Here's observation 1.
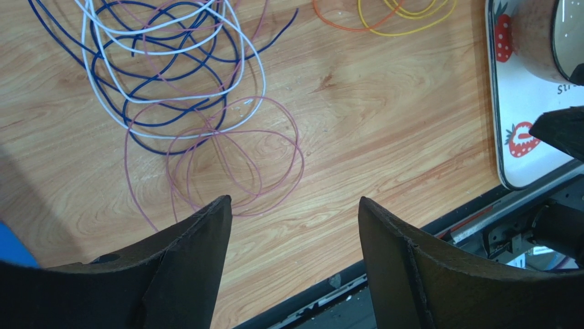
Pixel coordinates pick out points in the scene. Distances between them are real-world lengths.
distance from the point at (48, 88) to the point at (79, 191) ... 0.080 m.
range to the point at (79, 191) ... 0.233 m.
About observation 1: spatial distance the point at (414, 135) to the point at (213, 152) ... 0.215 m.
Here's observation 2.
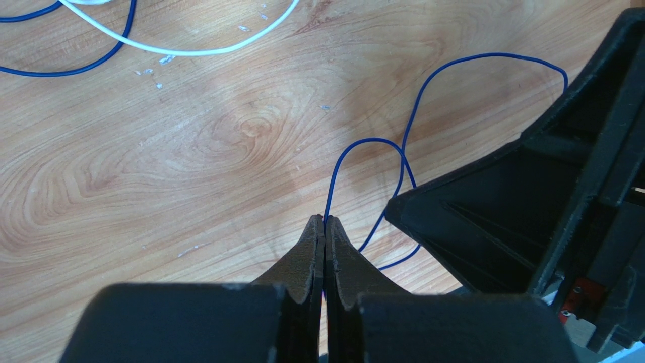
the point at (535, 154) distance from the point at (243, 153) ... 0.132 m.
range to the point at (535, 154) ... 0.110 m.
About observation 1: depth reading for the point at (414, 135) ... 0.325 m.
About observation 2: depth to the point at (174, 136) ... 0.164 m.
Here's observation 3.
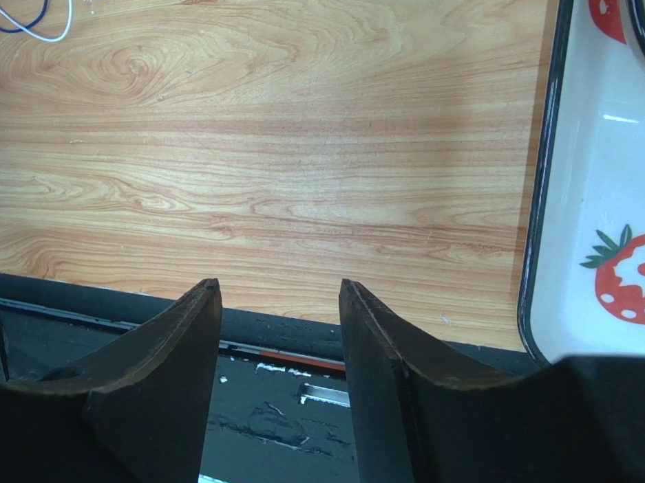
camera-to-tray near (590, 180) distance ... 0.222 m.
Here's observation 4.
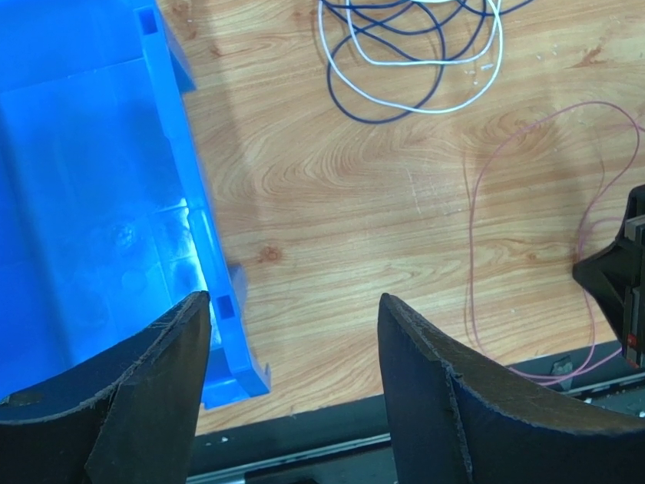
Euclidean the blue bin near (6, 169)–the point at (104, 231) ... 0.074 m.
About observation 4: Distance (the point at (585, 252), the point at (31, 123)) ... 0.395 m.
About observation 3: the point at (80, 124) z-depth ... 0.306 m.
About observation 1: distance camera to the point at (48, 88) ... 0.212 m.
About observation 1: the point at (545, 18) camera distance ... 0.264 m.
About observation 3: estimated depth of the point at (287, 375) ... 0.313 m.
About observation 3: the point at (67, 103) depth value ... 0.305 m.
